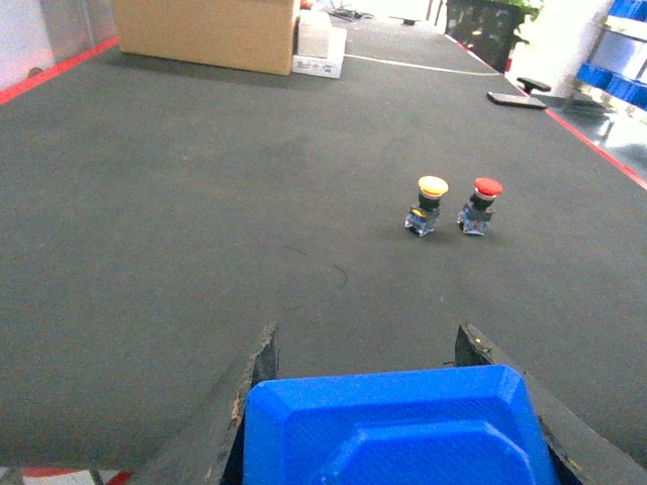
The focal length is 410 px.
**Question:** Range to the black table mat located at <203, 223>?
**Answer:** about 54.4 centimeters

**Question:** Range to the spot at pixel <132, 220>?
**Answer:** about 53.1 centimeters

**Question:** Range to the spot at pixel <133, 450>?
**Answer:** about 31.6 centimeters

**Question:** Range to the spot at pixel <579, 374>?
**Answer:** about 42.5 centimeters

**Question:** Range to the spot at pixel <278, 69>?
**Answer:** about 112.1 centimeters

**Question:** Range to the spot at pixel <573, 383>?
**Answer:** about 41.5 centimeters

